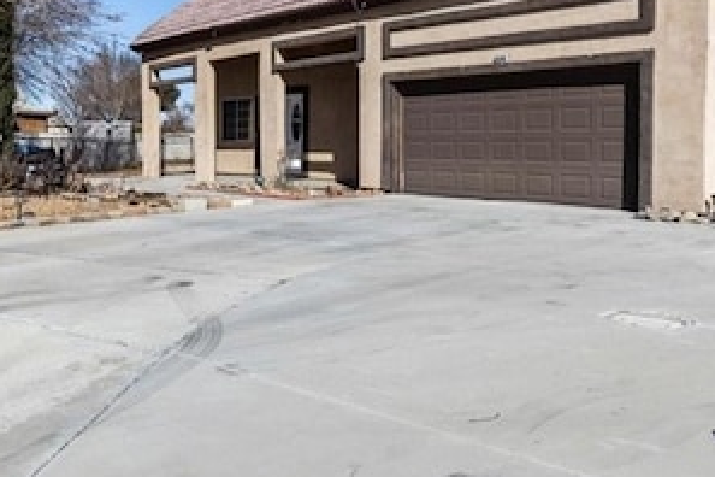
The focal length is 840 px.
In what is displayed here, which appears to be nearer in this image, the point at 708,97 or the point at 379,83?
the point at 708,97

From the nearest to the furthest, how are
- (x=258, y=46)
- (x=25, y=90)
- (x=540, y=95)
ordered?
(x=540, y=95) < (x=258, y=46) < (x=25, y=90)

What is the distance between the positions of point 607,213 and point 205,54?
1209 centimetres

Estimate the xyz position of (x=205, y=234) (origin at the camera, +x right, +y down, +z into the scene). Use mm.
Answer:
(-1939, -61, 10628)

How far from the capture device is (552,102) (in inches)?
551

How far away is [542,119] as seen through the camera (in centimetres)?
1417

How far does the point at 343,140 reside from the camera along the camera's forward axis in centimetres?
1973

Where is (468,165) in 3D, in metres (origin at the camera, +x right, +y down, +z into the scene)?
(1.97, -1.35, 15.32)

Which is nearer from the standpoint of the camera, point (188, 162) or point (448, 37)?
point (448, 37)

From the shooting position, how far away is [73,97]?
35362 mm

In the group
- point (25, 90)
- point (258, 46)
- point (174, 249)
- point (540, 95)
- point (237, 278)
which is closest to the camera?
point (237, 278)

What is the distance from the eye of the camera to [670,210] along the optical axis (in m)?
12.4

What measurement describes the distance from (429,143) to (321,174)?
4844mm

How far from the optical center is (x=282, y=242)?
10029 millimetres

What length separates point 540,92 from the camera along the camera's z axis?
46.4 ft

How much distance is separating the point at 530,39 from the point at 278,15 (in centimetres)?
680

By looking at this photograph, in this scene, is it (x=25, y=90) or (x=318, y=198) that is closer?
(x=318, y=198)

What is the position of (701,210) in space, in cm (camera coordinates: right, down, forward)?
(480, -43, 1222)

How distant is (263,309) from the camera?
6605 millimetres

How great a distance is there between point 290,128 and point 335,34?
3.75 m

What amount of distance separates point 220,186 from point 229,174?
2.87 metres

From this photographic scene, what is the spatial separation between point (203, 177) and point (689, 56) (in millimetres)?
13487

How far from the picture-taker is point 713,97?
12208 mm
